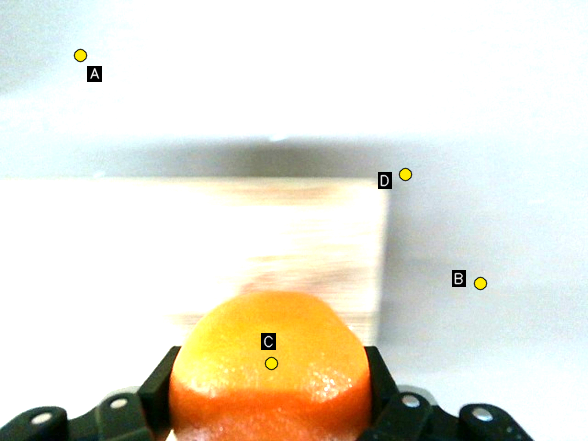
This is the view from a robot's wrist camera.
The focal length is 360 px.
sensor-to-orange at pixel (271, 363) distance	113 millimetres
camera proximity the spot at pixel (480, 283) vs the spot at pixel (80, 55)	The spot at pixel (80, 55)
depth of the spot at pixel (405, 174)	174 millimetres
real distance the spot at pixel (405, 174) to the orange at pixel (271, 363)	110 millimetres
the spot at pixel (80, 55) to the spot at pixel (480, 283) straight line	225 millimetres
